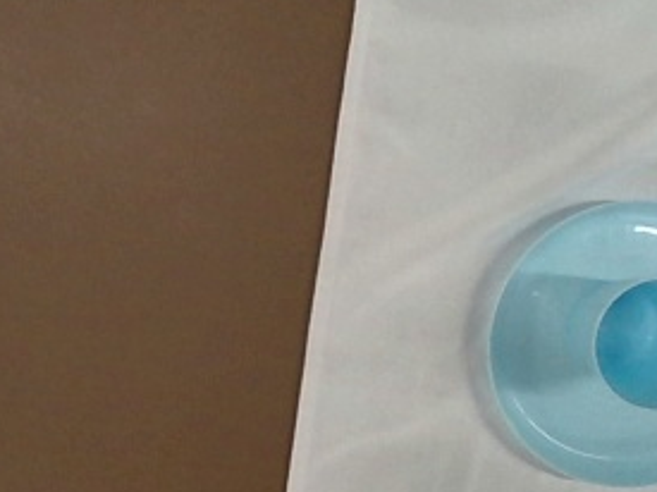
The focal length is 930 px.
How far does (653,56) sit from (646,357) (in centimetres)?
18.9

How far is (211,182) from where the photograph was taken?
59.6 centimetres

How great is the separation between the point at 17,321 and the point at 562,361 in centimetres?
35.6

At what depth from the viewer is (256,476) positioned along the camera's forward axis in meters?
0.61

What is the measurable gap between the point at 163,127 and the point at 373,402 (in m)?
0.22

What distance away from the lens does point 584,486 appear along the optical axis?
24.23 inches

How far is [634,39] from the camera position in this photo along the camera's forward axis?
1.966 ft

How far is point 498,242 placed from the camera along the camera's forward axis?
23.77 inches

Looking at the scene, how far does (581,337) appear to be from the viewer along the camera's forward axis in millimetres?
605

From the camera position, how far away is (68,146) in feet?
1.94

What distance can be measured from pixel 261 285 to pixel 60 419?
162 mm

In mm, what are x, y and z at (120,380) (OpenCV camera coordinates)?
(-138, 90, 601)

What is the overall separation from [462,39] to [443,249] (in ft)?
0.43

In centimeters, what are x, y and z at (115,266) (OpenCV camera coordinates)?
(-13.9, 1.4, 59.7)

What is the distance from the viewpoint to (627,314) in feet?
1.98

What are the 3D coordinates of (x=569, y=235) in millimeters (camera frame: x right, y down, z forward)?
(152, -6, 601)

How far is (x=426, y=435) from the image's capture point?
0.61m

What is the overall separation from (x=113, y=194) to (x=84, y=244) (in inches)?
1.48
